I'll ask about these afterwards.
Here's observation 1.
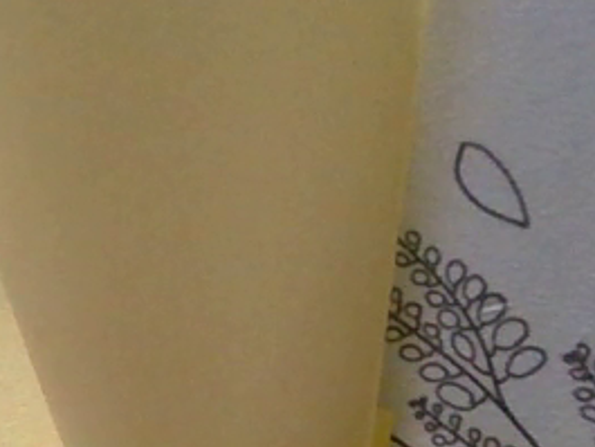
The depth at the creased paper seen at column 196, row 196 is 3.0 inches.
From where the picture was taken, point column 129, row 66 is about 3.0 inches away.
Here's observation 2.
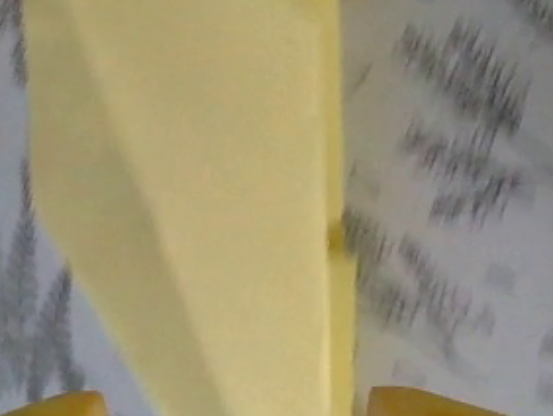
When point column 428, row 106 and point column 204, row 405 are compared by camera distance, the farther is point column 204, row 405.
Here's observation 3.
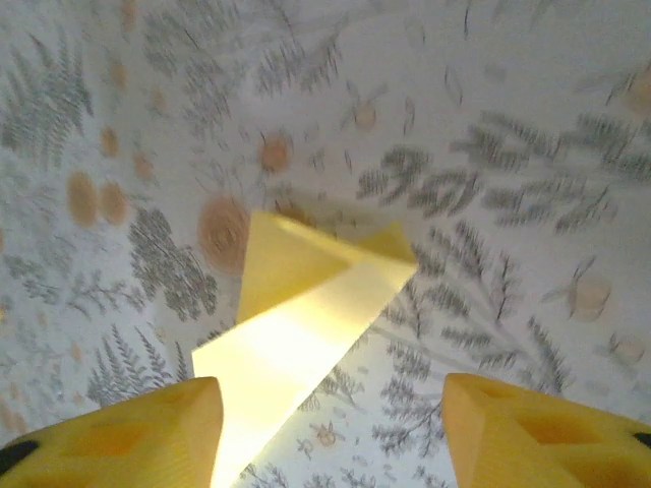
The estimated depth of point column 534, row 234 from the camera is 5.1 inches.
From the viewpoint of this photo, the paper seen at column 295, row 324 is 6.3 inches away.
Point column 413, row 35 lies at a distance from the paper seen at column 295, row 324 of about 4.6 inches.
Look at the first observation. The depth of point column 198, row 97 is 2.9 inches.
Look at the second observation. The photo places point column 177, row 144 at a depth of 5.9 inches.
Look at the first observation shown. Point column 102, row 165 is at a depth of 3.1 inches.
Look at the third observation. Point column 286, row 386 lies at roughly 6.9 inches from the camera.
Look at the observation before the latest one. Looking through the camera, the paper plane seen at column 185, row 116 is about 5.7 inches away.
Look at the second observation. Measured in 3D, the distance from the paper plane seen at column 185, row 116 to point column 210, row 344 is 1.9 inches.
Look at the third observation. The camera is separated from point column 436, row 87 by 5.5 inches.
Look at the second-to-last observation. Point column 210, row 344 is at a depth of 6.3 inches.
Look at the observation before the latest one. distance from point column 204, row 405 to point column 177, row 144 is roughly 2.4 inches
